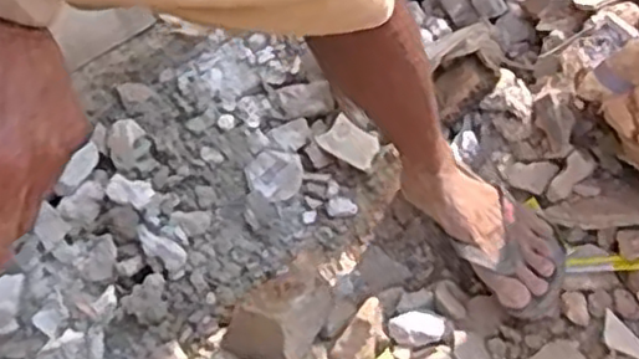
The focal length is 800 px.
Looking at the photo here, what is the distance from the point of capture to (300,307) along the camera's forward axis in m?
0.918

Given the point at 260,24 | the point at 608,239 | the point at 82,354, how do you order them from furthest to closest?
the point at 82,354 > the point at 608,239 > the point at 260,24

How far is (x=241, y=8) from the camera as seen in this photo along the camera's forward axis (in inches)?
22.26

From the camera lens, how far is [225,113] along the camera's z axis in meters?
1.152

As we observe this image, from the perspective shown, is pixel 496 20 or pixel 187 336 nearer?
pixel 187 336

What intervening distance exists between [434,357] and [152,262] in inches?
14.76

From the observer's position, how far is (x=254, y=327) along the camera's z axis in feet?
2.998

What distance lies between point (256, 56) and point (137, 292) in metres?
0.357

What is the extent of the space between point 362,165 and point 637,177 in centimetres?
36.1

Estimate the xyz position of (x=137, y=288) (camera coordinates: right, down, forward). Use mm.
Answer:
(-214, 131, 1055)

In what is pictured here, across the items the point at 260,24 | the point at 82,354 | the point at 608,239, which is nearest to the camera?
the point at 260,24

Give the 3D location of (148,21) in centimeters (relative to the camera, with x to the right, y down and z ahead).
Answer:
(-21.7, -20.8, 110.0)

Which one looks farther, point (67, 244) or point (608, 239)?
point (67, 244)

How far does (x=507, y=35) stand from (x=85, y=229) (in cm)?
60.9

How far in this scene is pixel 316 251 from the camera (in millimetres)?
1079

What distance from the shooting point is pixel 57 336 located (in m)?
1.052

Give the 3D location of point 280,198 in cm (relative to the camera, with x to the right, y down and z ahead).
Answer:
(-4.7, 2.3, 110.3)

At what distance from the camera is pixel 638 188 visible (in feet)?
3.073

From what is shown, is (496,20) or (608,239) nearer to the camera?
(608,239)

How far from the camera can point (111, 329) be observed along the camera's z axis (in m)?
1.053

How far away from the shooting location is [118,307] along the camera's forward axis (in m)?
1.067

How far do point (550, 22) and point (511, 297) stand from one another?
372 millimetres

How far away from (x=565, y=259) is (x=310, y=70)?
18.48 inches
